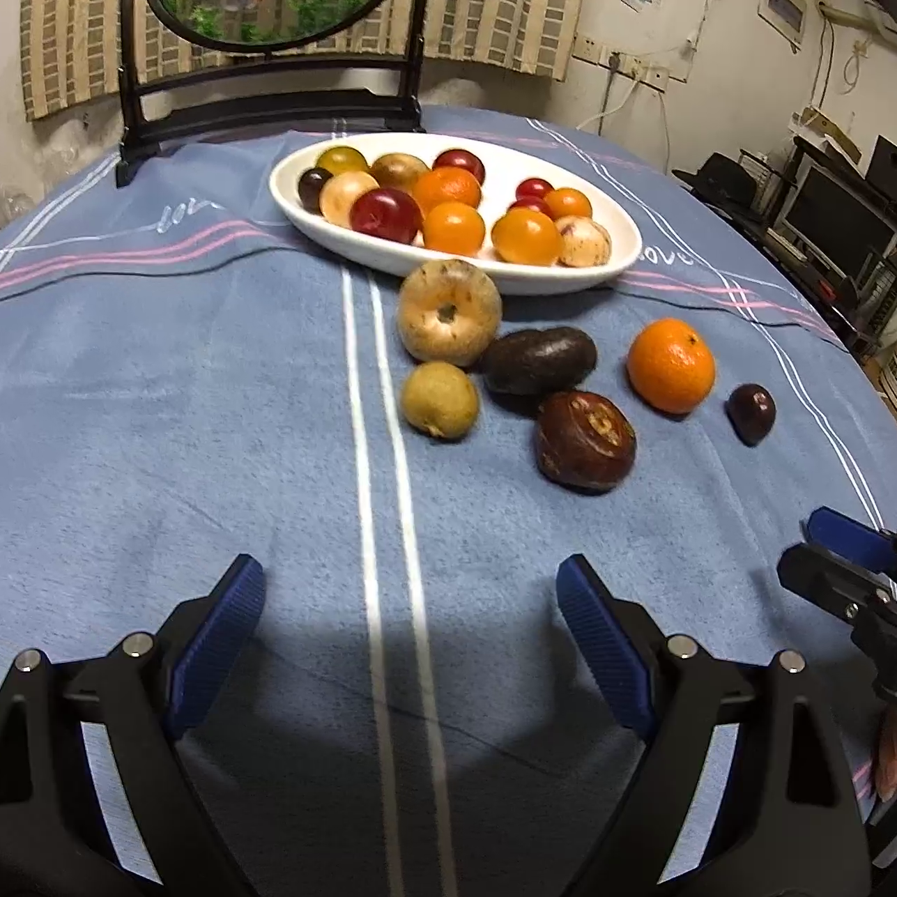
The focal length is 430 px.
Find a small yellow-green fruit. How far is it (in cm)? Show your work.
Position in the image: (440, 399)
Opposite edges: (403, 383), (477, 417)
Size in pixels = sqrt((477 - 403)**2 + (417 - 383)**2) = 81 px
Physical size ~ 2.9 cm
Distance = focal length * physical size / size in pixels = 430 * 2.9 / 81 = 15.4 cm
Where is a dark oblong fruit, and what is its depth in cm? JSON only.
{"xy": [538, 359], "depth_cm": 15.0}
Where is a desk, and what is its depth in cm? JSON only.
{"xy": [130, 417], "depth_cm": 14.9}
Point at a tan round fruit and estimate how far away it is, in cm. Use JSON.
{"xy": [447, 312], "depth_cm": 16.9}
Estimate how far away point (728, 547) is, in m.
0.137
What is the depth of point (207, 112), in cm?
35.6
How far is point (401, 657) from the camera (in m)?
0.111
